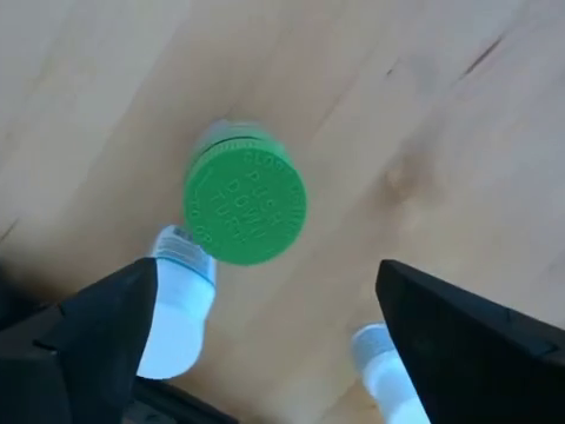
Q1. Operator question: how far should I jog the arm left/right and up/down to center on the white bottle near <386, 381>?
A1. Right 8.1 cm / down 11.2 cm.

Q2. Along the line the hand is pointing, how far ahead of the fingertips does the white bottle near <386, 381> lie?
A2. 8.1 cm.

